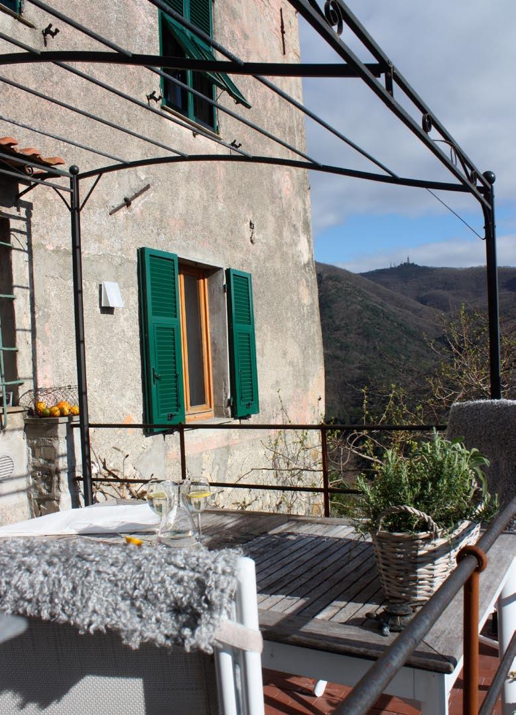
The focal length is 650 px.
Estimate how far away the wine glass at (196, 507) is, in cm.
205.1
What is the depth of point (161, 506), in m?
2.014
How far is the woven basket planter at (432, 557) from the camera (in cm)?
171.4
